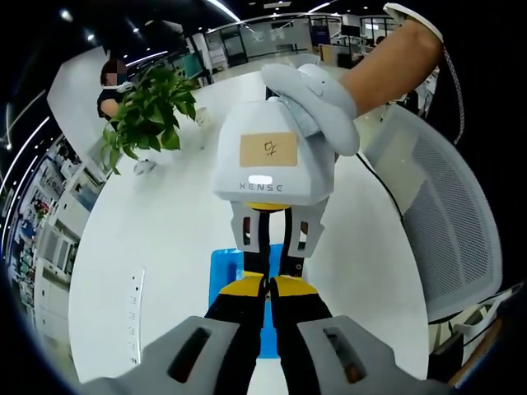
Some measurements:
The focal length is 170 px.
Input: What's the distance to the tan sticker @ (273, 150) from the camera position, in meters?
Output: 0.072 meters
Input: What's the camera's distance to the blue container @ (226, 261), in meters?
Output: 0.280 meters
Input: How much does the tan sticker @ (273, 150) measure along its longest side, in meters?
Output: 0.024 meters
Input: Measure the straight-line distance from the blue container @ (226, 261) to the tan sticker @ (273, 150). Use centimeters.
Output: 25.6 centimeters
